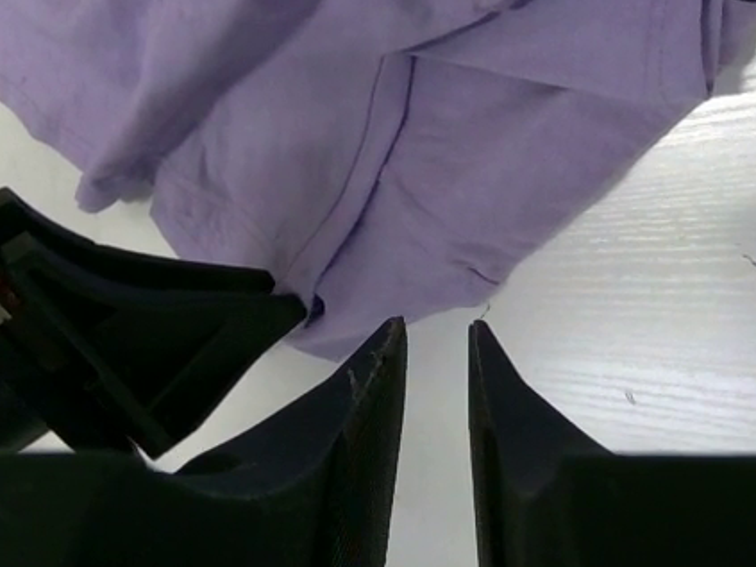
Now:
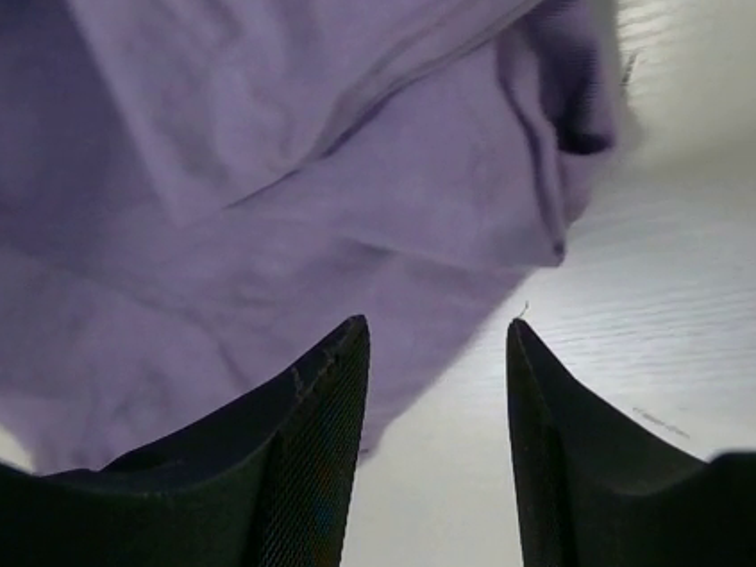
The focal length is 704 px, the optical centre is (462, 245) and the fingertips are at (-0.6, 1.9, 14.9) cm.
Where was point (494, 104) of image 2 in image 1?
out of view
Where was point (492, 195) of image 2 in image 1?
[661, 33]
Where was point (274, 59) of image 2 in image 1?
out of view
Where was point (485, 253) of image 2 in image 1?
[645, 87]
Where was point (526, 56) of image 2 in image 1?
out of view
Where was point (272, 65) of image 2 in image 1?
out of view
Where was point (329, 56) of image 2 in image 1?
out of view
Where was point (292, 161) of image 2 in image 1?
[494, 0]
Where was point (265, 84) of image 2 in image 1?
out of view
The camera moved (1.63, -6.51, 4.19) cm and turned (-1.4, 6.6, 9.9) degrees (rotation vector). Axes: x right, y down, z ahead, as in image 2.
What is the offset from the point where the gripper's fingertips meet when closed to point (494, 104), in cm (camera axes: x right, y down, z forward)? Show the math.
In image 1: out of view, so can't triangulate
Depth ≈ 15.8 cm
Right of the camera = (x - centre x) * depth / focal length = (494 - 462) * 15.8 / 704 = 0.7 cm
Down from the camera = (y - centre y) * depth / focal length = (104 - 245) * 15.8 / 704 = -3.2 cm
From the fingertips = (right, down, depth) - fingertips = (0.7, -3.2, 15.8) - (-0.6, 1.9, 14.9) = (1.3, -5.1, 0.9) cm
Between the fingers? no
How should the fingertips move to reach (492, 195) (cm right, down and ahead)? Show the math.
In image 1: (661, 33)
Lens distortion: small
Without the rotation = (661, 33) rotated by (1.4, -6.6, -9.9) degrees = (538, -5)
Disparity in y = -5 - 195 = -200 px
Pixels from centre = -5 - 245 = -250 px
Depth = (focal length * move down - pixels from centre * move ahead) / disparity = (704 * (-6.51) - (-250) * 4.19) / (-200) = (-4583.04 - (-1047.5)) / (-200) = -3535.54 / (-200) = 17.7 cm
Right of the camera = (x - centre x) * depth / focal length = (492 - 462) * 17.7 / 704 = 0.8 cm
Down from the camera = (y - centre y) * depth / focal length = (195 - 245) * 17.7 / 704 = -1.3 cm
From the fingertips = (right, down, depth) - fingertips = (0.8, -1.3, 17.7) - (-0.6, 1.9, 14.9) = (1.4, -3.2, 2.8) cm
Between the fingers? no
